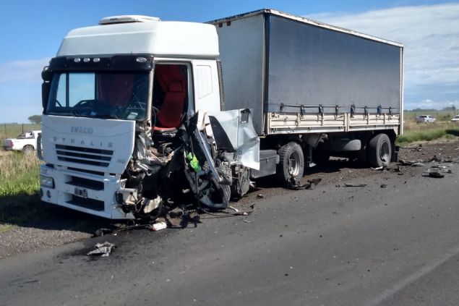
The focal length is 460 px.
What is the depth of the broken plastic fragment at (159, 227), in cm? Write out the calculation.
Opposite edges: (150, 229), (166, 224)
Real span ≈ 26.8 cm
Apparent span = √((166 − 150)² + (229 − 224)²) = 17 px
Distance from the camera = focal length × real span / apparent span = 460 × 26.8 / 17 = 725.2 cm
